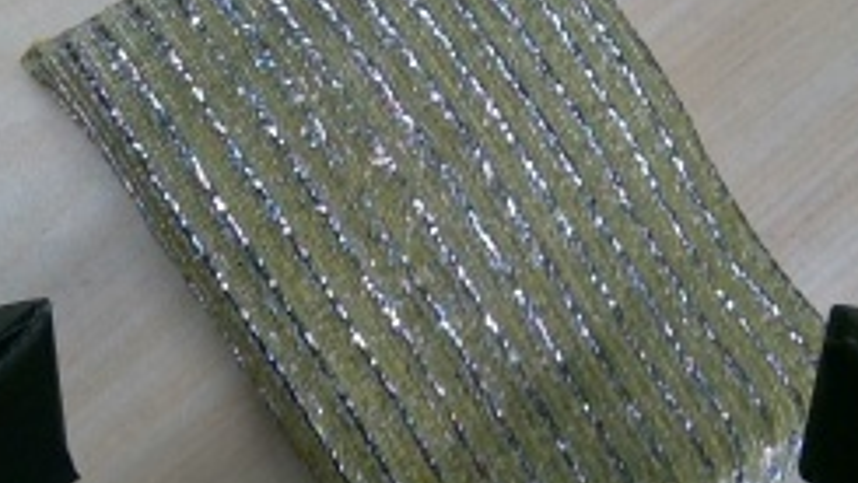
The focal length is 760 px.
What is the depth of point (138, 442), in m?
0.13
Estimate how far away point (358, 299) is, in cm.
12.5
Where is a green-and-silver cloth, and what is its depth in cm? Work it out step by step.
Pixel: (372, 99)
Edge pixels: (249, 370), (681, 110)
Size in the image = sqrt((681 - 249)^2 + (370 - 110)^2) = 504 px
True size ≈ 8.8 cm
Distance from the camera = focal length * true size / size in the image = 760 * 8.8 / 504 = 13.3 cm
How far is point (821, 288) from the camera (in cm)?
14.1
